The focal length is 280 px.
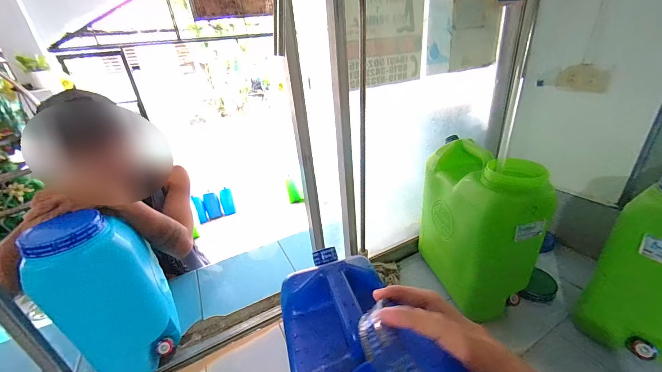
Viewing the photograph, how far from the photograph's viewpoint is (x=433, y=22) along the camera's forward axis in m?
0.74

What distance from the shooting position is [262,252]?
3.446ft

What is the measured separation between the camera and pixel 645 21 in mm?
673

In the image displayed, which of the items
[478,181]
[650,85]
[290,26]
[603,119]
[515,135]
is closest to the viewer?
[290,26]

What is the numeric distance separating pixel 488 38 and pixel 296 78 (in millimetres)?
633

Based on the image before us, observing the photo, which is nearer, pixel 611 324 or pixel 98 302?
pixel 98 302

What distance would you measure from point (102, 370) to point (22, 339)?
0.16 m

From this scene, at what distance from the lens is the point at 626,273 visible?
23.91 inches

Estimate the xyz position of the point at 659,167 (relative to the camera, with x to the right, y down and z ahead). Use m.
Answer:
(0.904, -0.050, 0.775)

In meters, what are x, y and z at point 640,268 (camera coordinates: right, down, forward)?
(0.634, 0.169, 0.576)

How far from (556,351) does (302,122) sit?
0.83m

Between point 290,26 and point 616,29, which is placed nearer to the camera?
point 290,26

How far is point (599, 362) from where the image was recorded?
0.64 m

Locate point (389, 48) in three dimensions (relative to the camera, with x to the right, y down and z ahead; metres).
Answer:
(0.148, -0.347, 0.710)

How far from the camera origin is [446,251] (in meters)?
0.76

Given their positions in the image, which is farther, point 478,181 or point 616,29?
point 616,29

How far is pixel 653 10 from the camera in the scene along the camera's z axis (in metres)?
0.68

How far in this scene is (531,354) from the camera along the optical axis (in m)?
0.70

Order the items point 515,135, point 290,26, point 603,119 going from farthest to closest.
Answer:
point 515,135 > point 603,119 > point 290,26

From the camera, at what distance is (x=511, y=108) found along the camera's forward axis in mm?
963

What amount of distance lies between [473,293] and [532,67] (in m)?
0.74

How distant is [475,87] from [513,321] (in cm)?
74.8

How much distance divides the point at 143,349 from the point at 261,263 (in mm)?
412
